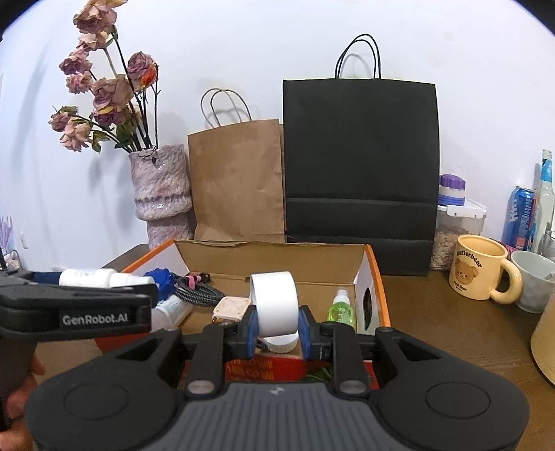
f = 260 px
Query: Do you think the pink vase located at (161, 197) or the green bottle located at (341, 309) is closer to the camera?
Result: The closer one is the green bottle.
Query: From the camera's viewpoint, is the white tape roll located at (274, 303) closer in than the yellow bear mug located at (480, 272)? (yes/no)
Result: Yes
Query: How far away does the brown paper bag located at (239, 184) sit from the point where this was shot?
Result: 475 mm.
